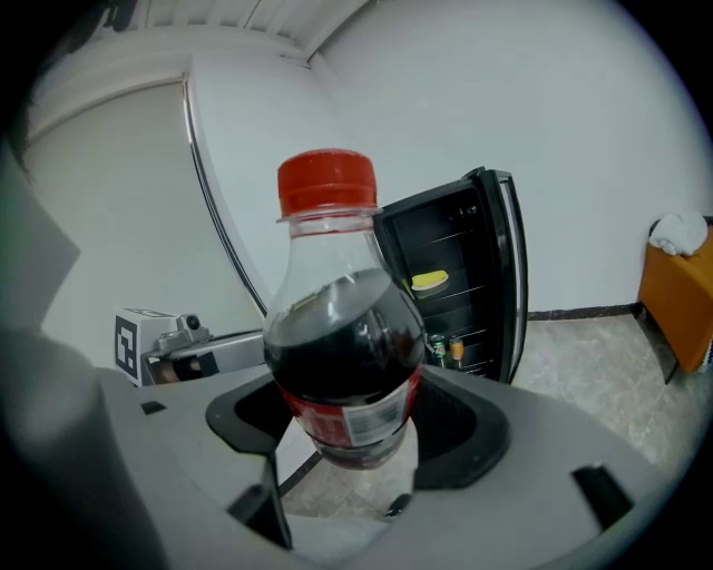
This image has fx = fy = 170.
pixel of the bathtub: No bathtub in view.
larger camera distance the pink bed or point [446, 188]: Not in frame.
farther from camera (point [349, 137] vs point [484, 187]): Point [349, 137].
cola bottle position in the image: [340, 357]
